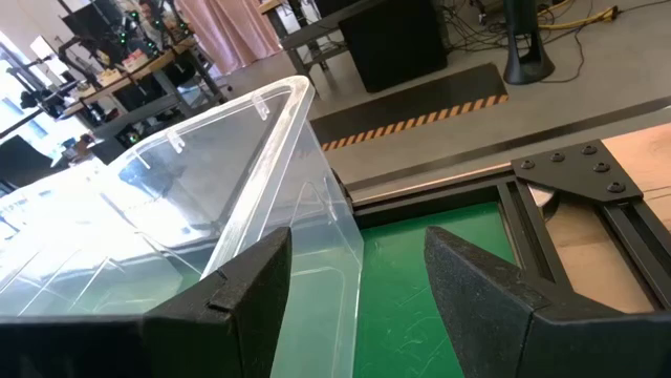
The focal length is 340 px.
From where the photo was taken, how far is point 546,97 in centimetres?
166.9

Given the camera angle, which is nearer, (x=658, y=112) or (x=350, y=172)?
(x=658, y=112)

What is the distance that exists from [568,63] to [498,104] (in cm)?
43.9

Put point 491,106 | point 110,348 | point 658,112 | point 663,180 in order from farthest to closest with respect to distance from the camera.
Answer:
1. point 491,106
2. point 658,112
3. point 663,180
4. point 110,348

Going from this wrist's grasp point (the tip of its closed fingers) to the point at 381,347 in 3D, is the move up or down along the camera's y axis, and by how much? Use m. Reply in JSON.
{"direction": "down", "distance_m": 0.085}

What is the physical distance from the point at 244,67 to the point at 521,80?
11.825 ft

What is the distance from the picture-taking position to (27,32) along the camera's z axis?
11.200 ft

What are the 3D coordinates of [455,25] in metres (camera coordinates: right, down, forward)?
(1.032, -1.382, 2.854)

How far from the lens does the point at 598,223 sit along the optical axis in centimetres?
22.1

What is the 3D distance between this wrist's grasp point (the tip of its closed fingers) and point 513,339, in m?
0.051

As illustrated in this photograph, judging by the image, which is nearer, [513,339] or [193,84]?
[513,339]

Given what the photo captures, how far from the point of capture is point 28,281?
1.130 feet

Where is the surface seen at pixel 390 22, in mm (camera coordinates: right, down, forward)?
(396, -1149, 2333)

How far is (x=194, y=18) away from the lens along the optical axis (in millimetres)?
3989

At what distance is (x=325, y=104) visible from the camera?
282.1 cm

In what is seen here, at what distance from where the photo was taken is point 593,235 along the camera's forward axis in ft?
0.710

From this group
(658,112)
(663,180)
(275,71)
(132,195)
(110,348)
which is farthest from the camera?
(275,71)

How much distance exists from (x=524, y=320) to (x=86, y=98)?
3929 mm

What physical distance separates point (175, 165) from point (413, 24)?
2427mm

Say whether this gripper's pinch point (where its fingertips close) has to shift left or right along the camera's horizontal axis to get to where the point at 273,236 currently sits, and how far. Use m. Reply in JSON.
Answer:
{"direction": "left", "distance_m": 0.027}

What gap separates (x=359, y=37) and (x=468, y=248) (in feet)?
8.513

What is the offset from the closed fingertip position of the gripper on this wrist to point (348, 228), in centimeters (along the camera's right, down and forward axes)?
(0.2, 1.0, 15.2)

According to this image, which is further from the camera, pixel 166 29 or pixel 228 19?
pixel 228 19

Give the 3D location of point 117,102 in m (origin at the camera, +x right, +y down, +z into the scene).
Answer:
(-2.001, -0.820, 3.161)

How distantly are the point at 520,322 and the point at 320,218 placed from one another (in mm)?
159

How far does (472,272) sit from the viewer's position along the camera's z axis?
0.257 ft

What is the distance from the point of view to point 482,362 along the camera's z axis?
0.076 meters
